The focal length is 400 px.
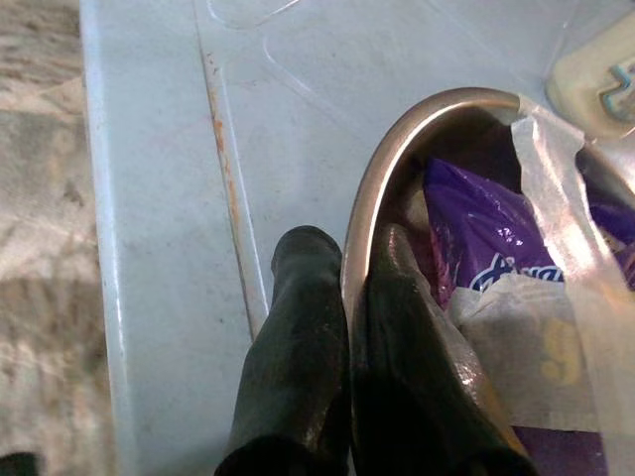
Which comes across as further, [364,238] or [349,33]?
[349,33]

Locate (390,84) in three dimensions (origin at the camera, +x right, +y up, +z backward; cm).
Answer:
(2.9, 6.1, -16.6)

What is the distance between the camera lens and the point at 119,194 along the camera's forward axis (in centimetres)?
10.8

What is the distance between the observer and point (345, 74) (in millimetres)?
160

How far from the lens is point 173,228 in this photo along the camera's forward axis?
110 millimetres

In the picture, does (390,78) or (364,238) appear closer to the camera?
(364,238)

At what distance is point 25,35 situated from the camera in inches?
31.18

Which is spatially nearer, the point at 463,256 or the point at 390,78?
the point at 463,256

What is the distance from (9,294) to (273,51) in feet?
2.262

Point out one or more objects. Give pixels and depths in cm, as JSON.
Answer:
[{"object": "metal bowl", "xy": [396, 140], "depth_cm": 9.6}]

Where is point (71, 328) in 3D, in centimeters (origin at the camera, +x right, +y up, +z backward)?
(-40.0, -15.4, -64.3)

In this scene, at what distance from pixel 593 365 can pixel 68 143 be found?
2.836 ft

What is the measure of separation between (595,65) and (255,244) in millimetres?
177

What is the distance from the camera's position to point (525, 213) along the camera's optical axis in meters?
0.115

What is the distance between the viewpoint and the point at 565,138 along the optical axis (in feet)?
0.409

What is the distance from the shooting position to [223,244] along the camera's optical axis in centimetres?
11.4

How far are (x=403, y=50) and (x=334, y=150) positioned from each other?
2.82 inches

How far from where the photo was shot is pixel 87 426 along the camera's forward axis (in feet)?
1.988
